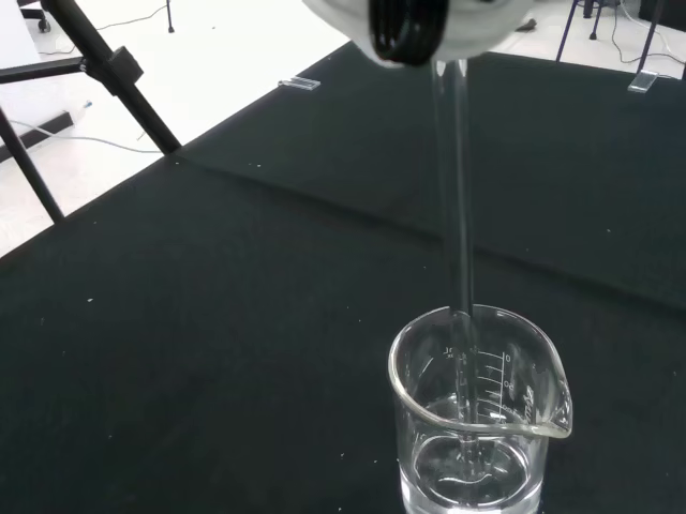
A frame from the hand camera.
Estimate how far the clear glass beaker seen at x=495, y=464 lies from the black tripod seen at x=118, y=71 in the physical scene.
510 millimeters
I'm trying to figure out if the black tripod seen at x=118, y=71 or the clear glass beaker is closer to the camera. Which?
the clear glass beaker
